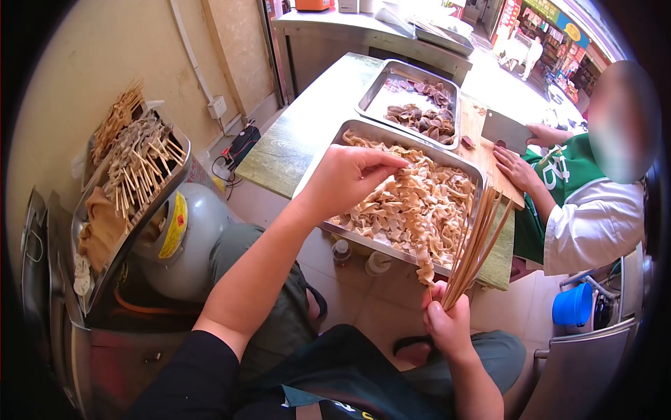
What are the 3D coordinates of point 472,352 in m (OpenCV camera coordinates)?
(0.218, 0.227, 0.222)

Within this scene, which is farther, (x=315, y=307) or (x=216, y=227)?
(x=315, y=307)

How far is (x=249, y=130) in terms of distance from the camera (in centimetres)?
99.5

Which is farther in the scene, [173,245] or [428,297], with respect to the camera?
[173,245]

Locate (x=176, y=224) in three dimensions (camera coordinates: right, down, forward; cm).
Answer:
(-30.4, 3.5, 33.6)

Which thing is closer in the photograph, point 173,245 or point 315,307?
point 173,245

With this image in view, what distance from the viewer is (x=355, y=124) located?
1.456 ft

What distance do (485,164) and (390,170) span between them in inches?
13.88

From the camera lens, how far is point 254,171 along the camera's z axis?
42.8cm

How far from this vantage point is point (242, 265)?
269 mm

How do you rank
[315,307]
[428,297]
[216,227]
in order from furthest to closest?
[315,307], [216,227], [428,297]

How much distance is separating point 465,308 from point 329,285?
0.654 metres

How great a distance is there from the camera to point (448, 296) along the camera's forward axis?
0.800ft

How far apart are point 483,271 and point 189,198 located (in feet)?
2.149

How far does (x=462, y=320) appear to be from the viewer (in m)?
0.229

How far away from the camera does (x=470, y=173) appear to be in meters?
0.401

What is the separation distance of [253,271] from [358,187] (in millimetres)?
171

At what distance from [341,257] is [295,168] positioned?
1.347 ft

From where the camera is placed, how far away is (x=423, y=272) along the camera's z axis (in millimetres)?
275

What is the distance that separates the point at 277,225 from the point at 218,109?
0.876 meters

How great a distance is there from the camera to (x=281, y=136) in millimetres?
474

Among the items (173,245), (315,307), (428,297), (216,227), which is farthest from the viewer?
(315,307)

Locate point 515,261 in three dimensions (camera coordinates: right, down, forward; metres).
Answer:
(0.666, 0.199, 0.546)
